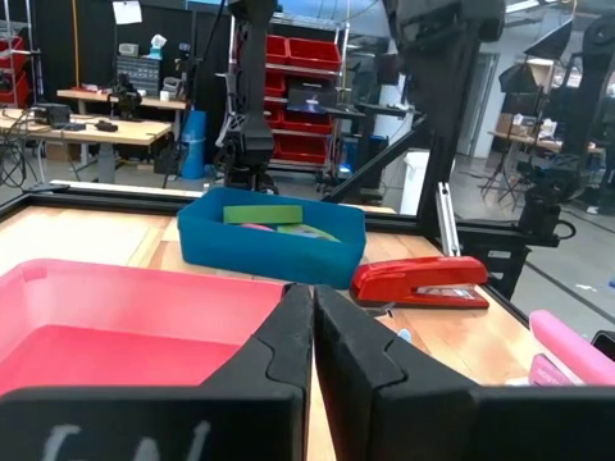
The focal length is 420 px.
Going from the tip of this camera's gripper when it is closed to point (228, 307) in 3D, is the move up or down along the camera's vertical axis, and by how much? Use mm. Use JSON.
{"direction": "down", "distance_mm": 54}

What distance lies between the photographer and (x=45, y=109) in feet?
6.314

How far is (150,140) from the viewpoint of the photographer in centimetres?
186.4

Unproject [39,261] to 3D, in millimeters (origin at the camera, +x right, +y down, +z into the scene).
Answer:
(-261, 30, 382)

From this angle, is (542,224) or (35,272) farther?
(542,224)

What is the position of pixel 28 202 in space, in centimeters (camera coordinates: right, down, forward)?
(-48.4, -4.8, 68.3)

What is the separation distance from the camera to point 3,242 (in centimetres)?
54.0

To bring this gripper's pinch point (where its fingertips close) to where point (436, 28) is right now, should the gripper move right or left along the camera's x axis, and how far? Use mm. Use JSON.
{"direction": "right", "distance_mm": 122}

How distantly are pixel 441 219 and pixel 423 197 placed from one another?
0.064 meters

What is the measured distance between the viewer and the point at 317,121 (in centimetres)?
396.7

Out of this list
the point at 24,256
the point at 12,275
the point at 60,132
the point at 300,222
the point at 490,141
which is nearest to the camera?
the point at 12,275

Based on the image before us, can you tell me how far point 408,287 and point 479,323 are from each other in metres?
0.095

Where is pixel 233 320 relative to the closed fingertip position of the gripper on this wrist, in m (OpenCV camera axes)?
(-0.073, 0.067, 0.287)

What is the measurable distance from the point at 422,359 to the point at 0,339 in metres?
0.411

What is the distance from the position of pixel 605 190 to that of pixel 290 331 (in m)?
5.662

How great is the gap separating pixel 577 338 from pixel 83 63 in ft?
13.717

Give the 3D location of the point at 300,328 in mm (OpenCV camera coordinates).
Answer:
(-1, 18, 78)

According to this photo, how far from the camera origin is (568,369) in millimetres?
339

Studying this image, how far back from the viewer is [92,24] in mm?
3485

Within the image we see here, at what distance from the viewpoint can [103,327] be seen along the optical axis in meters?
0.388

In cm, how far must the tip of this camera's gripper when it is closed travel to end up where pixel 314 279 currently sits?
43.4

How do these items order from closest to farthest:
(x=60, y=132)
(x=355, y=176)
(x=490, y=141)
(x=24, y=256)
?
(x=24, y=256) < (x=355, y=176) < (x=60, y=132) < (x=490, y=141)

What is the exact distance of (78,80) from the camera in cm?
355.4

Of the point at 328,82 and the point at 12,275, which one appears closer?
the point at 12,275

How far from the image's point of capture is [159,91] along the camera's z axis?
3.829 m

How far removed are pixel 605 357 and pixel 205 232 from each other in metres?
0.423

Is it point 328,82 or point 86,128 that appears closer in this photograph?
point 86,128
